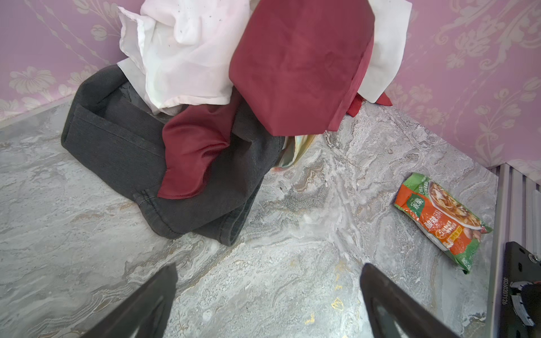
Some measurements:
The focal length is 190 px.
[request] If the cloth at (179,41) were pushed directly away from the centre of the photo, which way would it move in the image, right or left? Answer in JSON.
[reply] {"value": "left"}
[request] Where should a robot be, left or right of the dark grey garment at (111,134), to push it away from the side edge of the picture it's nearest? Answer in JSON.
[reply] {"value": "left"}
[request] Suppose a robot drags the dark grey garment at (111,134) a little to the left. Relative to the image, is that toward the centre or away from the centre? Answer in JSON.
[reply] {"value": "away from the centre"}
